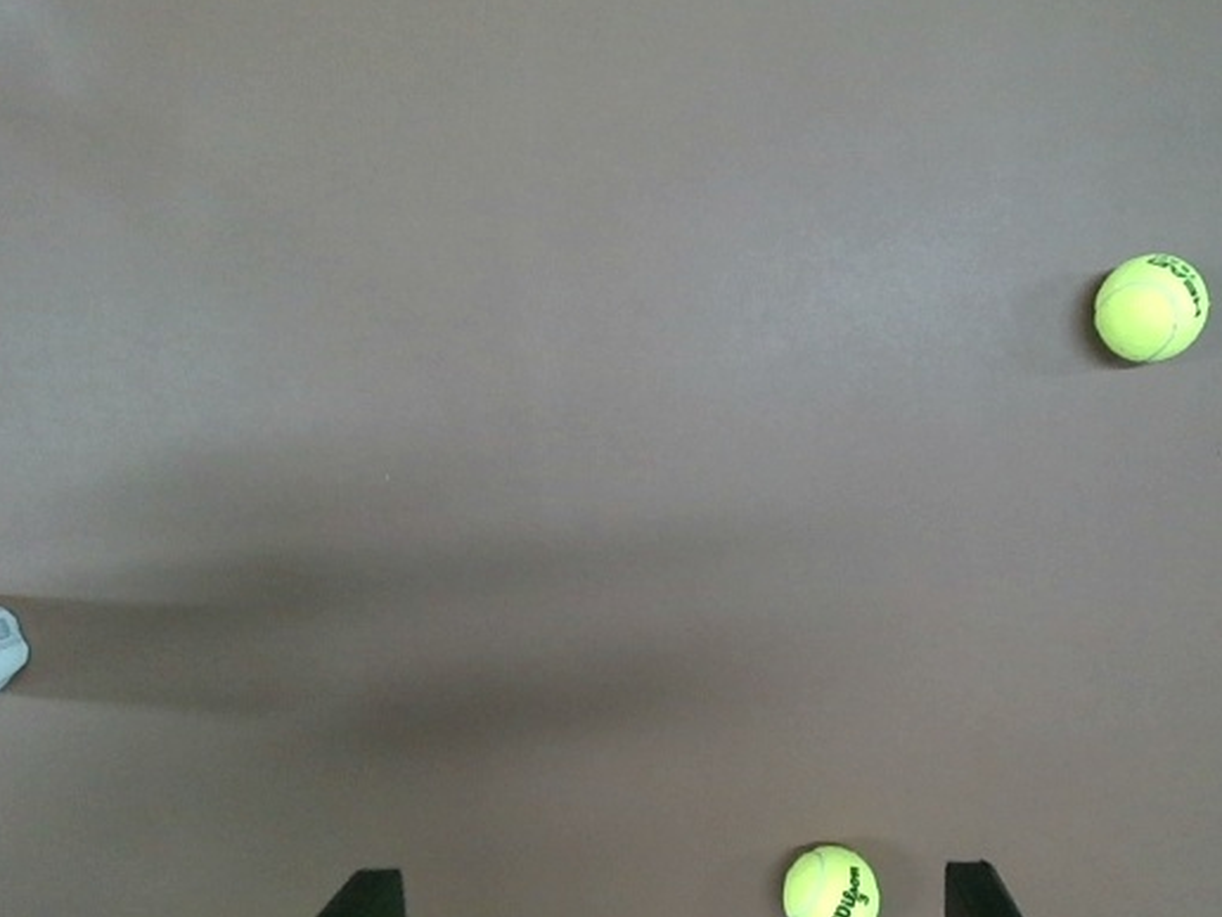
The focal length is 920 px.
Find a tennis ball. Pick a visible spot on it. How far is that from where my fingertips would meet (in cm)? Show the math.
Where the fingertips would meet: pixel (677, 877), depth ≈ 16.4 cm
Tennis ball: pixel (1149, 302), depth ≈ 56.6 cm
Ahead = object depth − fingertip depth = 56.6 − 16.4 = 40.2 cm
Right of the fingertips ≈ 26.7 cm
Down from the fingertips ≈ -21.0 cm
Total distance = √(ahead² + right² + down²) = √(40.2² + 26.7² + (-21.0)²) = 52.6 cm
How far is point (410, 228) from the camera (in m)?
0.62
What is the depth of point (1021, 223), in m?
0.61
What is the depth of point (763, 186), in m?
0.61
